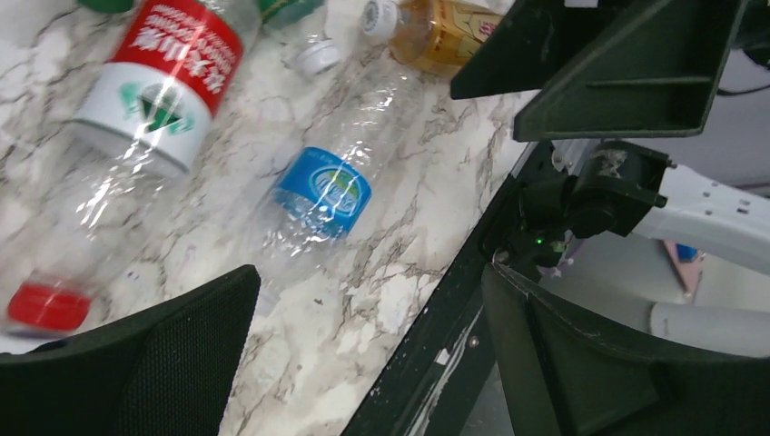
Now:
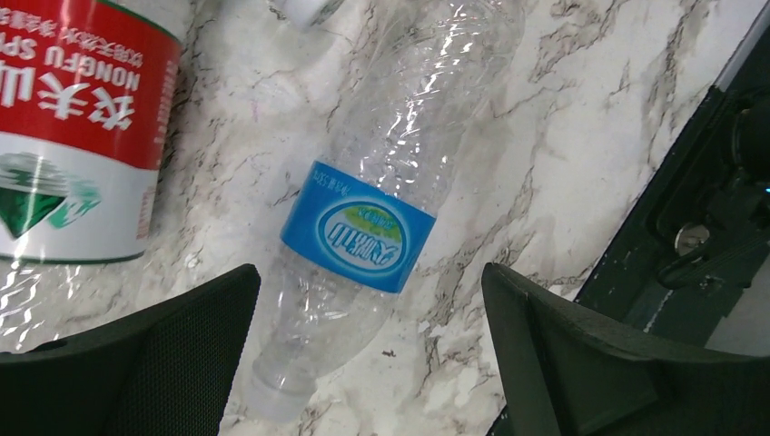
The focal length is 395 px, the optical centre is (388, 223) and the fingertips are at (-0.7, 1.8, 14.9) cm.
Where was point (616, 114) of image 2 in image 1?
[462, 175]
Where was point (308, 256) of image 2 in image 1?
[302, 193]
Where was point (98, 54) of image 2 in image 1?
[219, 50]
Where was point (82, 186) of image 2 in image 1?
[189, 115]
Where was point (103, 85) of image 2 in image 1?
[216, 66]
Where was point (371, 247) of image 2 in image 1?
[341, 196]
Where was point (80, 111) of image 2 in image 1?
[200, 75]
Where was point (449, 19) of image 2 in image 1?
[385, 92]
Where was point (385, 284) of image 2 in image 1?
[343, 222]
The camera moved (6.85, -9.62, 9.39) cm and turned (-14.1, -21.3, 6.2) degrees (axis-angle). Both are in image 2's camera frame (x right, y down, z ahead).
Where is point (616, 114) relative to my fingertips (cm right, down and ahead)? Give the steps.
In image 1: (462, 175)
Lens distortion: small
Without the rotation = (462, 175) rotated by (14.1, 21.3, -6.2) degrees = (634, 34)
Disparity in y = 34 - 114 = -80 px
Pixels from centre = 34 - 223 = -189 px
Depth = (focal length · move down - pixels from centre · move ahead) / disparity = (395 · (-9.62) - (-189) · 9.39) / (-80) = (-3799.9 - (-1774.71)) / (-80) = -2025.19 / (-80) = 25.3 cm
Right of the camera = (x - centre x) · depth / focal length = (616 - 388) · 25.3 / 395 = 14.6 cm
Down from the camera = (y - centre y) · depth / focal length = (114 - 223) · 25.3 / 395 = -7.0 cm
Offset = (right, down, depth) - fingertips = (14.6, -7.0, 25.3) - (-0.7, 1.8, 14.9) = (15.3, -8.8, 10.4) cm
Between the fingers? no
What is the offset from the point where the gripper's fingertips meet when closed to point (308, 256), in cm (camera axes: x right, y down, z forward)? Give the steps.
In image 1: (302, 193)
Lens distortion: small
Without the rotation = (302, 193) rotated by (14.1, 21.3, -6.2) degrees = (442, 93)
Disparity in y = 93 - 256 = -163 px
Pixels from centre = 93 - 223 = -130 px
Depth = (focal length · move down - pixels from centre · move ahead) / disparity = (395 · (-9.62) - (-130) · 9.39) / (-163) = (-3799.9 - (-1220.7)) / (-163) = -2579.2 / (-163) = 15.8 cm
Right of the camera = (x - centre x) · depth / focal length = (308 - 388) · 15.8 / 395 = -3.2 cm
Down from the camera = (y - centre y) · depth / focal length = (256 - 223) · 15.8 / 395 = 1.3 cm
Offset = (right, down, depth) - fingertips = (-3.2, 1.3, 15.8) - (-0.7, 1.8, 14.9) = (-2.5, -0.5, 0.9) cm
Between the fingers? maybe
